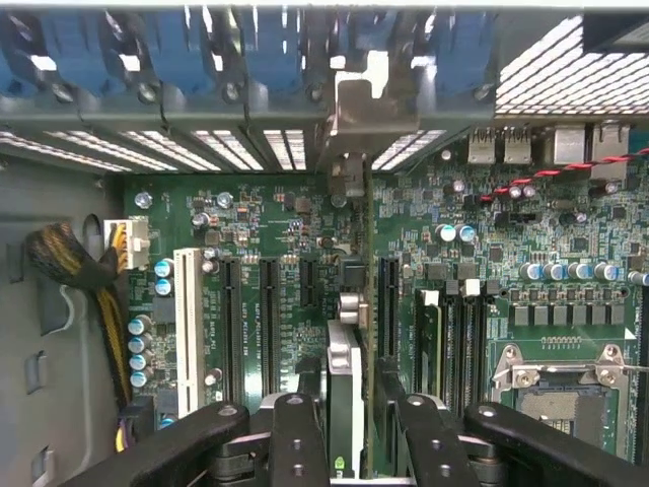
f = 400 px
Query: If I drew a straight line from the gpu at column 345, row 378 to the spot at column 176, row 55, how long would it be? I need it in metres. Return JSON.
Result: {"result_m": 0.11}
Query: Need the closer of the gpu at column 345, row 378 and the CPU socket at column 553, row 390 to the camera. Return JSON.
Result: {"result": "gpu"}
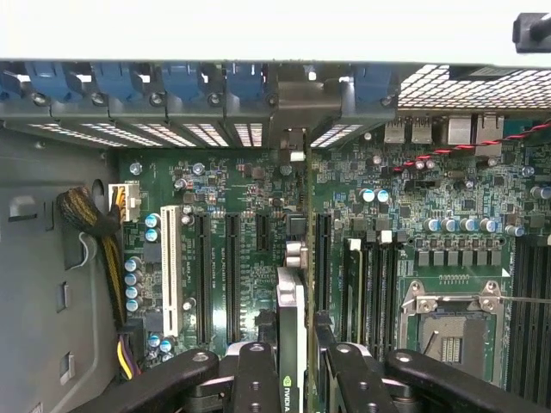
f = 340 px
Query: If I drew a straight line from the spot at column 377, row 99 to the motherboard at column 233, row 198, how long would it be? I need it in metres. Return JSON.
Result: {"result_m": 0.13}
Query: Need the closer of the spot at column 489, row 204 and the spot at column 496, row 115 to the camera. Return JSON.
Result: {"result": "spot at column 496, row 115"}
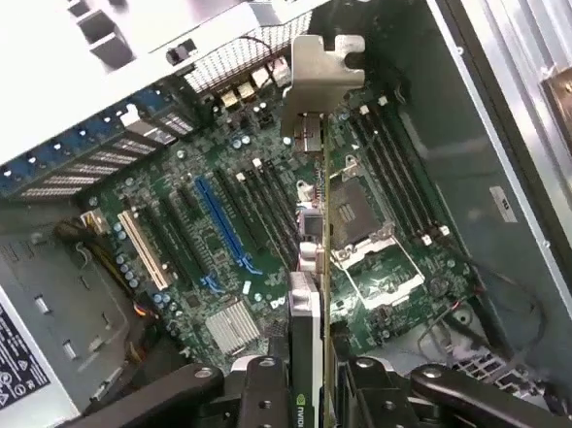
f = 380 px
Query: If I drew a straight line from the motherboard at column 210, row 244 to the gpu at column 308, row 312, how long would it be? I need it in metres. Return JSON.
Result: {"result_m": 0.27}
Query: Need the closer of the spot at column 134, row 142 and the motherboard at column 210, row 244 to the camera. Return JSON.
Result: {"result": "spot at column 134, row 142"}
